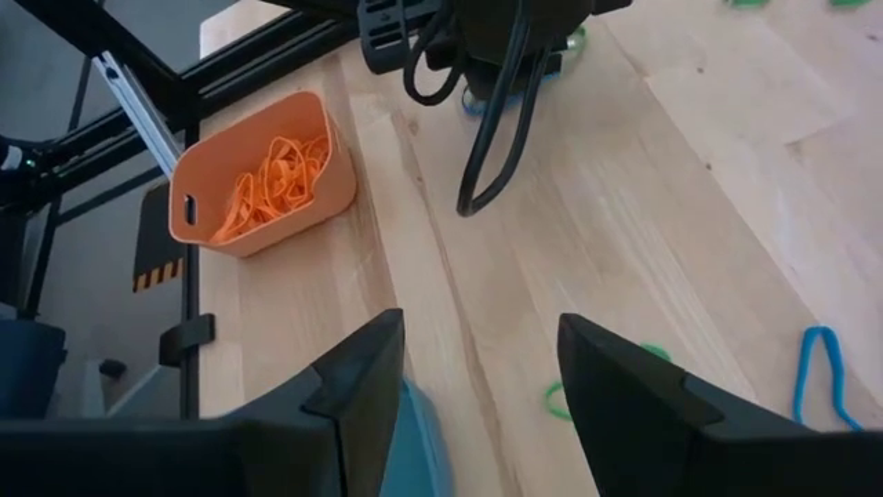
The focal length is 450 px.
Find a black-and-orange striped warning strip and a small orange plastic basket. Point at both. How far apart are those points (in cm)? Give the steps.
Black-and-orange striped warning strip: at (163, 274), depth: about 166.5 cm
Small orange plastic basket: at (228, 156), depth: about 40.8 cm
Difference in the image plane: about 86.9 cm
Depth difference = 166.5 - 40.8 = 125.7 cm
Straight-line distance = sqrt(difference in the image plane^2 + depth difference^2) = sqrt(86.9^2 + 125.7^2) = 152.8 cm
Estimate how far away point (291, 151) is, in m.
0.414
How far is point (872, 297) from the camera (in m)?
0.239
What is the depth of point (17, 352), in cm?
91.9
